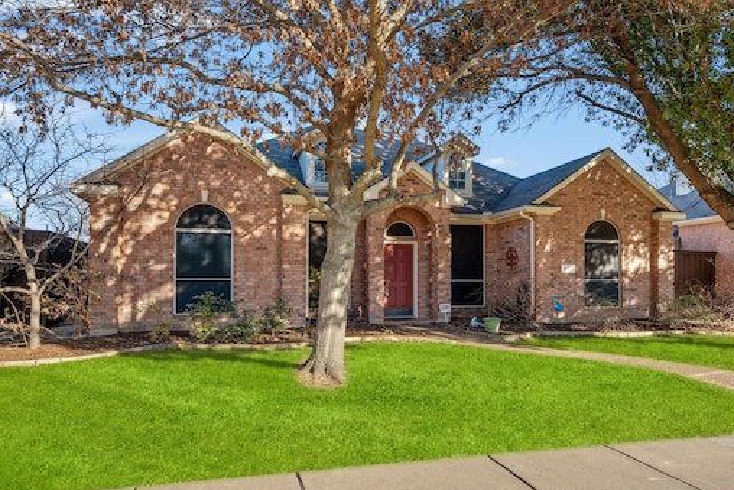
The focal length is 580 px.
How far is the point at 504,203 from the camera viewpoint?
57.4 feet

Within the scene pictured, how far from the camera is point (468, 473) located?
498cm

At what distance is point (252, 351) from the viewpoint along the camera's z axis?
10.8 meters

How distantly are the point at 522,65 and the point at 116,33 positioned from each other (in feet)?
20.9

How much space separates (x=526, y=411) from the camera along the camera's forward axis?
703cm

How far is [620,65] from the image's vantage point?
40.9 feet

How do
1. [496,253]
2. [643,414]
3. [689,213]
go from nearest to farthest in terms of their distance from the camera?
[643,414] → [496,253] → [689,213]

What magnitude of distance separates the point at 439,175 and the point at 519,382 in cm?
908

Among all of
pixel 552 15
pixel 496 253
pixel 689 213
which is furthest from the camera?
pixel 689 213

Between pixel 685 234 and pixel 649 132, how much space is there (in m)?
13.1

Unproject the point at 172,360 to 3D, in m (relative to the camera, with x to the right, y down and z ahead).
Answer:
(-3.27, 1.95, 9.95)

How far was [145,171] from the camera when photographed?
44.1 feet

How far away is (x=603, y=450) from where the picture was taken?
564cm

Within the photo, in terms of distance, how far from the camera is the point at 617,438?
19.8 feet

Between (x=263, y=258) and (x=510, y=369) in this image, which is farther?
(x=263, y=258)

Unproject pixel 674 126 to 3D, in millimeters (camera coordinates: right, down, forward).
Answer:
(6427, -2477, 12064)

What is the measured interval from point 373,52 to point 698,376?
7.09 m

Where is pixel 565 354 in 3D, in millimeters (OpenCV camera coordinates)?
(3756, 2076, 10905)

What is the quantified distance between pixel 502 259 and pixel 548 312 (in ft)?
7.00

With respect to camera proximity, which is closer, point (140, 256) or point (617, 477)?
point (617, 477)

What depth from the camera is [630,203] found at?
16884mm

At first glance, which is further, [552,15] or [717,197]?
[717,197]

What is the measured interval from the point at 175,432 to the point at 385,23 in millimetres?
5506
